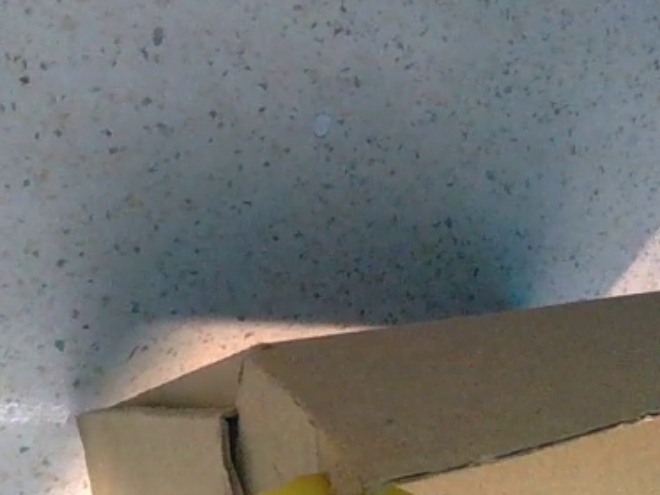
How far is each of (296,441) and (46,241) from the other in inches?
5.81

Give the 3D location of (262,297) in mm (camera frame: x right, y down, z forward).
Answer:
(-25, 19, 256)

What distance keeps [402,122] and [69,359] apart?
0.478 ft

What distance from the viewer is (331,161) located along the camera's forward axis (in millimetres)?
252

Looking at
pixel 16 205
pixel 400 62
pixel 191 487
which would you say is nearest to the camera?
pixel 191 487

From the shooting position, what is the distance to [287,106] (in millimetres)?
238

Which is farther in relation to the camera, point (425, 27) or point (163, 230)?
point (425, 27)

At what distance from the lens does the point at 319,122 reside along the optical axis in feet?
0.80

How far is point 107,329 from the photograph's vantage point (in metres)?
0.23

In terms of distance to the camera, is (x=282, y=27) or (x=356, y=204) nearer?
(x=282, y=27)

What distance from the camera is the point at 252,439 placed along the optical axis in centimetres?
11.2

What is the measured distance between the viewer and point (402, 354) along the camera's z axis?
11.6cm

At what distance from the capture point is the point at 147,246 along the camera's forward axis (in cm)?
23.1

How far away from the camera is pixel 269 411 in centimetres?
10.6

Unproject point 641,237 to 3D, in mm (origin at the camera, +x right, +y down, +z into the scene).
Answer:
(154, -5, 341)

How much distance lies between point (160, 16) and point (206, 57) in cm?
1.9

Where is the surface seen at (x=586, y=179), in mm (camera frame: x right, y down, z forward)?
(116, -31, 312)

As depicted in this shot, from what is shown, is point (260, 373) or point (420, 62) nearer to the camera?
point (260, 373)

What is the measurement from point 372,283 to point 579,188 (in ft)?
0.36

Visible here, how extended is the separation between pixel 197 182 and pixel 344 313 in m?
0.08

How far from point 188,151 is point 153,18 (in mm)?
42

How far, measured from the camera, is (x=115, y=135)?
0.21 m

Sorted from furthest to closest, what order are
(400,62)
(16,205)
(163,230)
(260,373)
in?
(400,62) → (163,230) → (16,205) → (260,373)
